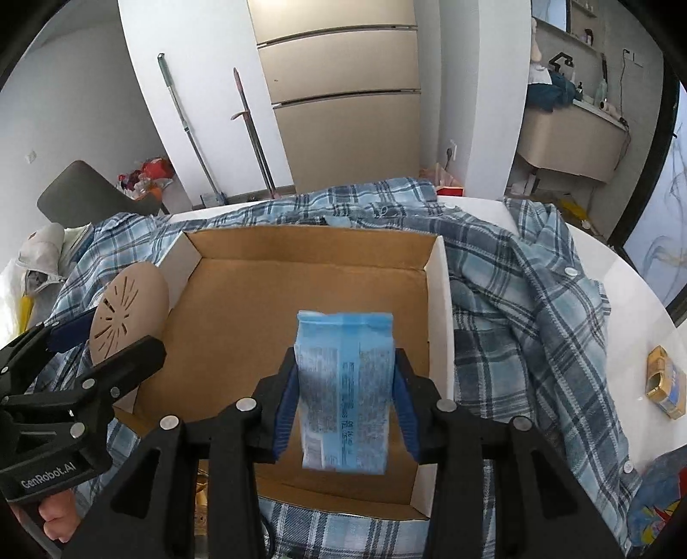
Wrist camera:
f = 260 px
**the blue plaid shirt at pixel <537, 300> or the blue plastic packet at pixel <344, 344> nearer to camera
Tell me briefly.**
The blue plastic packet is closer to the camera.

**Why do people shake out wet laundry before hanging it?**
Shaking it out loosens wrinkles and helps it dry more evenly.

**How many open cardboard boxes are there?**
Just one

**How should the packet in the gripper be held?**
Gently, without squeezing hard

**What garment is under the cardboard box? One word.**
Shirt

**Depth of the surface at <221, 232> from the viewer (centimeters)? Tell me briefly.**
Roughly 22.3 cm from the viewpoint.

